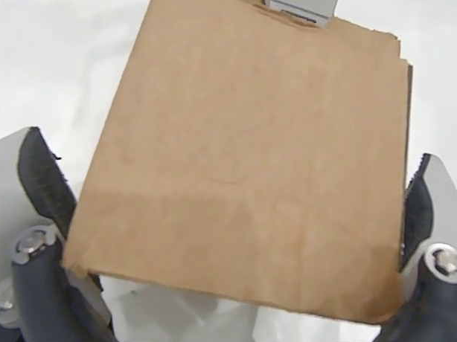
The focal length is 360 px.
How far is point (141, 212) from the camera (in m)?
0.08
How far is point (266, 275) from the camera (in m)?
0.08
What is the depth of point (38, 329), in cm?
6.3
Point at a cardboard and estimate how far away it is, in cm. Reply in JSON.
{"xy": [248, 169], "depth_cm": 9.0}
